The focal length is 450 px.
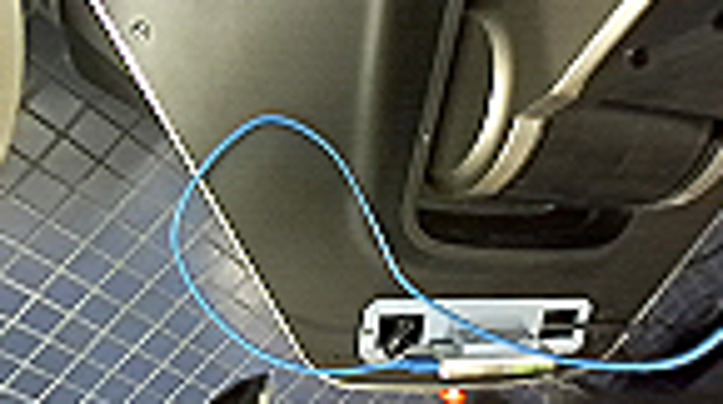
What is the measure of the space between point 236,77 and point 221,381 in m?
0.583

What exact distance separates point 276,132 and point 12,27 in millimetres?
153

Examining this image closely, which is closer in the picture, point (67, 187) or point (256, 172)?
point (256, 172)

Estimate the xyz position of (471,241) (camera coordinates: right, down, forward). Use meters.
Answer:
(0.080, 0.030, 0.335)

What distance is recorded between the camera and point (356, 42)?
0.298m

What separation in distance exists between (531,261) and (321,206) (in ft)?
0.547

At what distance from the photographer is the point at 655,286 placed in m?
0.434

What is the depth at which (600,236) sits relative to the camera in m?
0.377

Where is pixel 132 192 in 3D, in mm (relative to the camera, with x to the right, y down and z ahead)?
(-298, -13, 562)

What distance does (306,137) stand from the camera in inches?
11.78

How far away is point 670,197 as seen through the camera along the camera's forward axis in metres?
0.305

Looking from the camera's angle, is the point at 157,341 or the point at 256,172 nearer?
the point at 256,172

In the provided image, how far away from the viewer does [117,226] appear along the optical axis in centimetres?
57.0

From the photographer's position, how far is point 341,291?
13.19 inches

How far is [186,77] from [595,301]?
388mm

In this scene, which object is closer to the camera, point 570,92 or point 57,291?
point 570,92

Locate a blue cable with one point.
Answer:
(361, 202)

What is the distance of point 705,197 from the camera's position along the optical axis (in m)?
0.420
